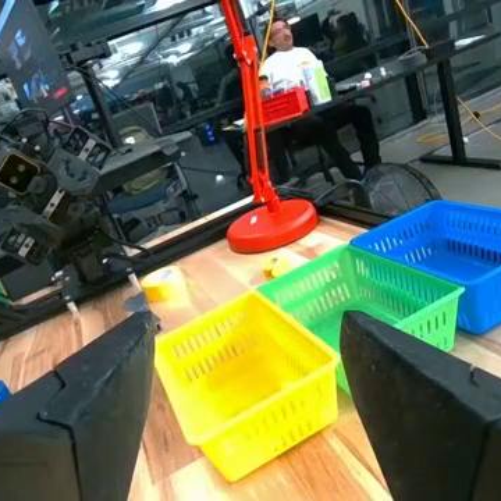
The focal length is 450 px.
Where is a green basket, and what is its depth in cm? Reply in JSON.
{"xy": [347, 280], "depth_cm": 46.0}
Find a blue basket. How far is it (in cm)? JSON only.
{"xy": [496, 249], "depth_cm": 41.3}
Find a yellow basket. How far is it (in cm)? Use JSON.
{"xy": [245, 366], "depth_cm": 42.4}
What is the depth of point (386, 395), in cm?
8.4
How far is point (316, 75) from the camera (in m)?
2.25
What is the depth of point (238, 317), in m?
0.43
